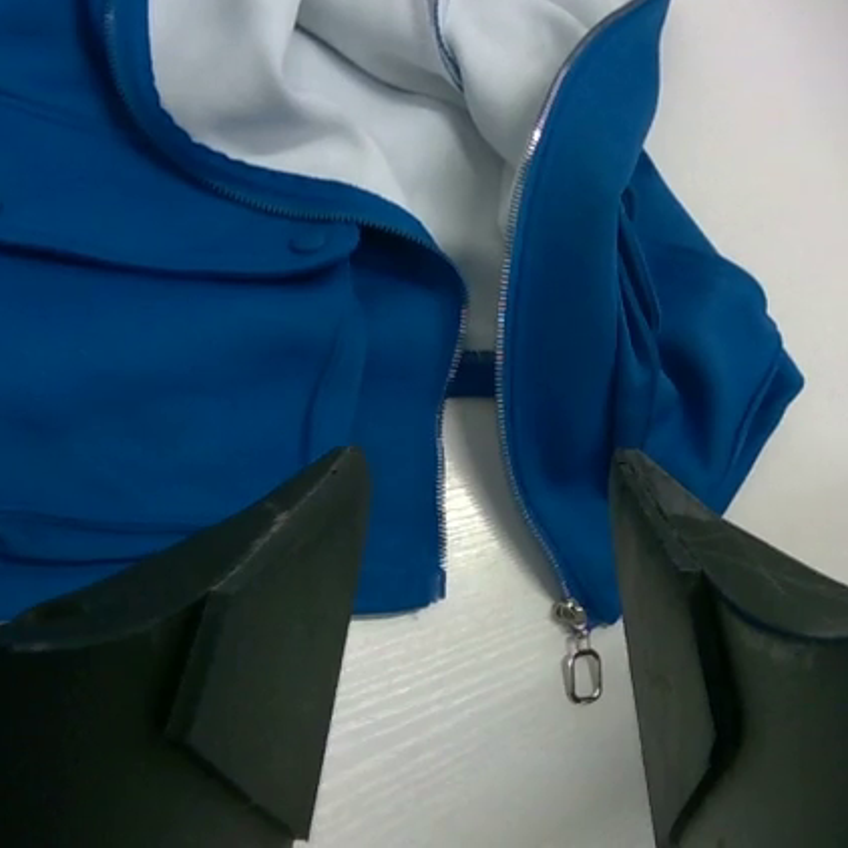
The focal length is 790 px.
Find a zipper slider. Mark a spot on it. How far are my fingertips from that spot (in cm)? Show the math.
Where the fingertips would meet: at (484, 463), depth ≈ 14.9 cm
Zipper slider: at (565, 611), depth ≈ 35.8 cm
Forward = object depth - fingertip depth = 35.8 - 14.9 = 20.9 cm
Right of the fingertips ≈ 2.9 cm
Down from the fingertips ≈ 9.1 cm
Straight-line distance = √(forward² + right² + down²) = √(20.9² + 2.9² + 9.1²) = 23.0 cm
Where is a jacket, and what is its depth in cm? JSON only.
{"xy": [254, 173], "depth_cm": 32.8}
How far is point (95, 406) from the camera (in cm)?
27.8
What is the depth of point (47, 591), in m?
0.268
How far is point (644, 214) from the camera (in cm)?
45.1
